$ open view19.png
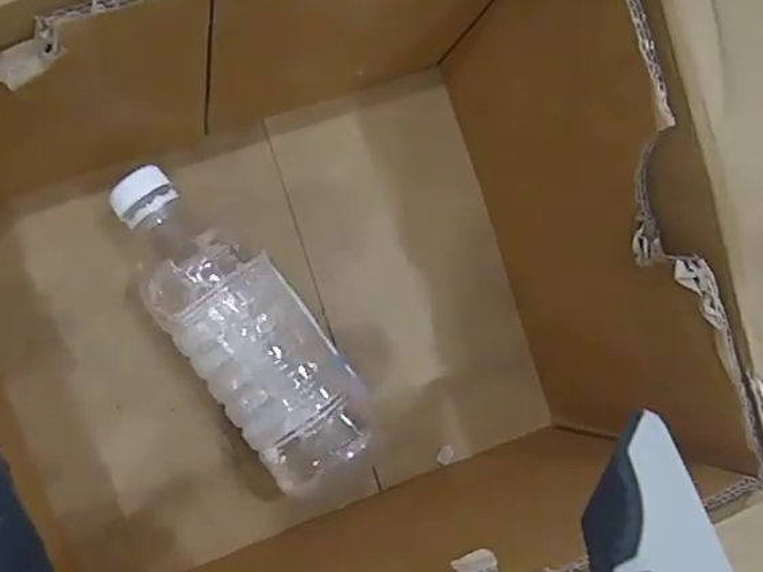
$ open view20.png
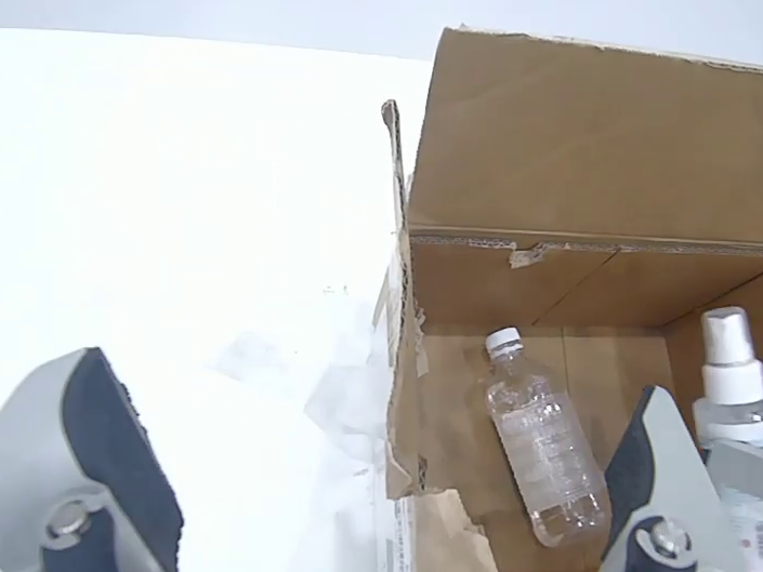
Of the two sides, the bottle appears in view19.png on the left.
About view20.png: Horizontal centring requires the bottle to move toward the left.
